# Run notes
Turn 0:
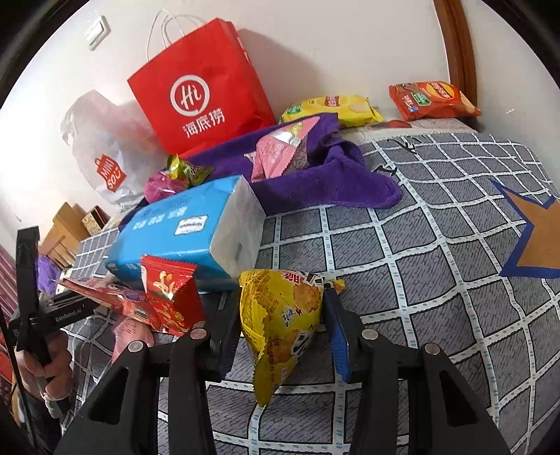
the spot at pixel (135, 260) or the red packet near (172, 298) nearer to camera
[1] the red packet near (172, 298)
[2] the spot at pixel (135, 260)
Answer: 1
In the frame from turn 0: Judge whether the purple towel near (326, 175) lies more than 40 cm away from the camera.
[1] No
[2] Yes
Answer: 1
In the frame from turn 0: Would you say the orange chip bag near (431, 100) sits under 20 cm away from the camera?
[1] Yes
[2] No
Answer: 2
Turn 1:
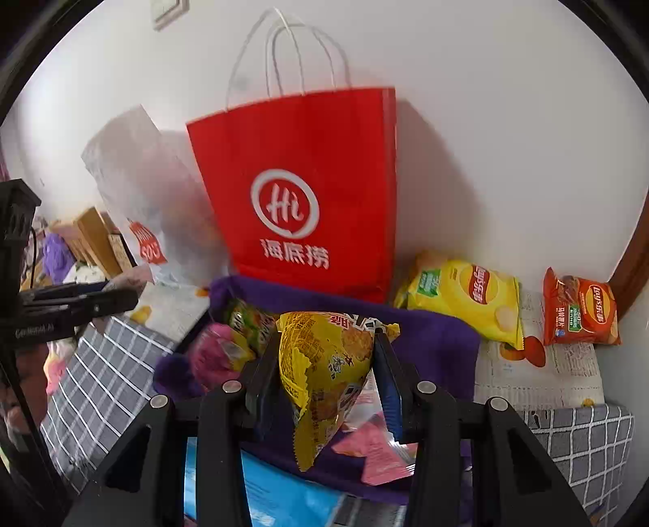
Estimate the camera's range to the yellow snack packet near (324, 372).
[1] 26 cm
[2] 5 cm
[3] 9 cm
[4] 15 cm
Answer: 3
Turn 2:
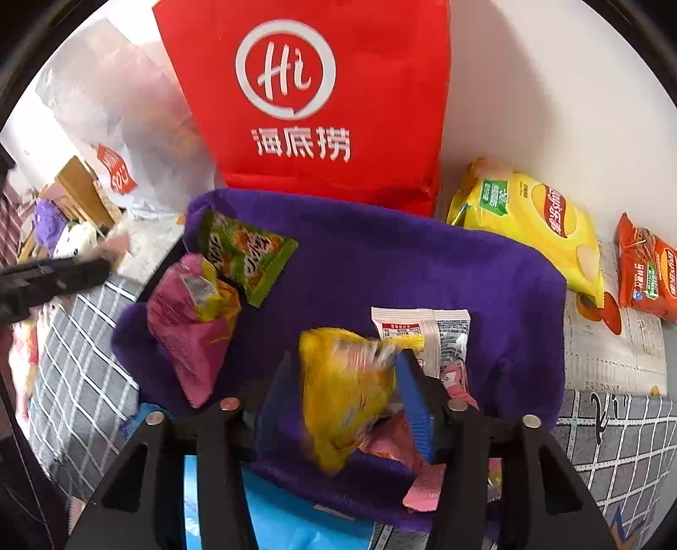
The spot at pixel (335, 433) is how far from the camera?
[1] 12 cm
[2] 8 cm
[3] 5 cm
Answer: 1
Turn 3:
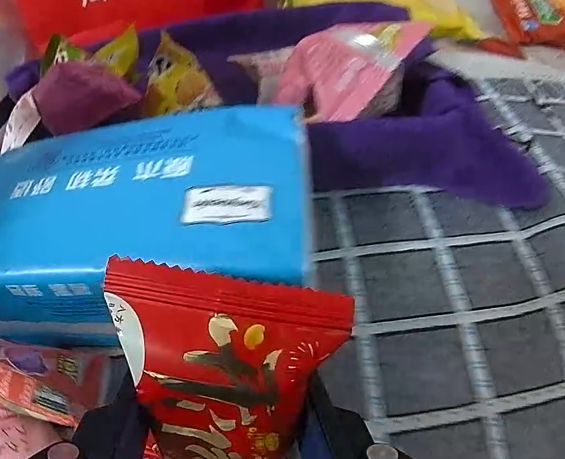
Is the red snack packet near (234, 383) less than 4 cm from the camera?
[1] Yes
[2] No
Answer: 2
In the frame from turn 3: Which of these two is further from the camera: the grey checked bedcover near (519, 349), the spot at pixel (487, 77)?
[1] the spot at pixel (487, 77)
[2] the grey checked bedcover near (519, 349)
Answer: 1
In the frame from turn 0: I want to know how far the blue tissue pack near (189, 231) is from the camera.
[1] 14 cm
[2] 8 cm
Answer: 1
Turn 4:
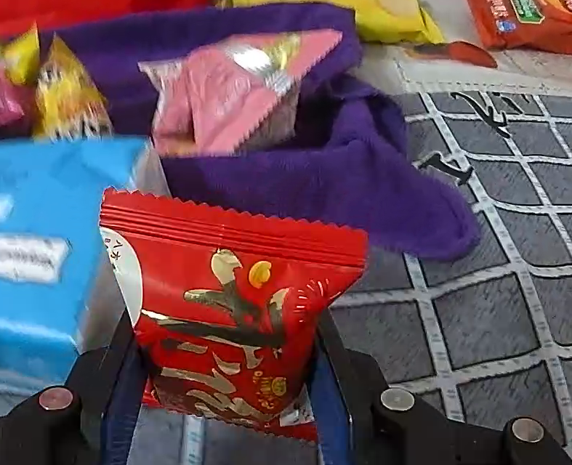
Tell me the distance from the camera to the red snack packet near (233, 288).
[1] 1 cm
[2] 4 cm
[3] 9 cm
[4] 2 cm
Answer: 3
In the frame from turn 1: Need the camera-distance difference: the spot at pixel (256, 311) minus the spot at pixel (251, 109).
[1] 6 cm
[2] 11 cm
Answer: 2
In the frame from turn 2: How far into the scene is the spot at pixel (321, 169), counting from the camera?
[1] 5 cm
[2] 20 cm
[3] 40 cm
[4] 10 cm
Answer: 2
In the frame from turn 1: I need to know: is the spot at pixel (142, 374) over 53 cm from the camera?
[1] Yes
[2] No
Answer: 2
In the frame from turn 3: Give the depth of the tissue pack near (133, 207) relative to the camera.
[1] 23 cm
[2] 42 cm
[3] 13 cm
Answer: 3
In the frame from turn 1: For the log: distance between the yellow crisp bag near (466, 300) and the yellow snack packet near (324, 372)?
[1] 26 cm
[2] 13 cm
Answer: 1
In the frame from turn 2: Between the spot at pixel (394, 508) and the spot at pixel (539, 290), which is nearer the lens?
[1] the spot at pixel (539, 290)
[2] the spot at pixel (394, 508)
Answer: 2
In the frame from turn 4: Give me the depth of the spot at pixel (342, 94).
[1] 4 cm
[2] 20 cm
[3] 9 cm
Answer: 2
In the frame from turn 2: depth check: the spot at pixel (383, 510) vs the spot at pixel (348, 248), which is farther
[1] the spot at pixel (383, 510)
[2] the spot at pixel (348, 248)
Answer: 2
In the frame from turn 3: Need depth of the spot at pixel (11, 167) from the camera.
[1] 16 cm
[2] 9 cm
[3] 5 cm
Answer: 1
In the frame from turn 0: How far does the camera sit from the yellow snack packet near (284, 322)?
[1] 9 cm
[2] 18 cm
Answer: 1
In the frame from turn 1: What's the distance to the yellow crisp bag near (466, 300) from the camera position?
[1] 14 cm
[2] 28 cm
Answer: 2
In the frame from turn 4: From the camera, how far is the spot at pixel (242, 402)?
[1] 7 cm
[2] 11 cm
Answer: 2
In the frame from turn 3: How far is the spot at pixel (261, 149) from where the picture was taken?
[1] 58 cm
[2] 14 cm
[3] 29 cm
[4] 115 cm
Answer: 2
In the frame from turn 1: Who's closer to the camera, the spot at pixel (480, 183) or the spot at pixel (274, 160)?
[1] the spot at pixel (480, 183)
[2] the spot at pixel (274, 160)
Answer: 2
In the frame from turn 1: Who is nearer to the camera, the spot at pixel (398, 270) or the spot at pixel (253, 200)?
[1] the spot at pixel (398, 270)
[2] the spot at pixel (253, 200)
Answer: 2
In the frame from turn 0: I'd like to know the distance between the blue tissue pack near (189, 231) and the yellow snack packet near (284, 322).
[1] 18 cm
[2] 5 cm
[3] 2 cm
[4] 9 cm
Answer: 4
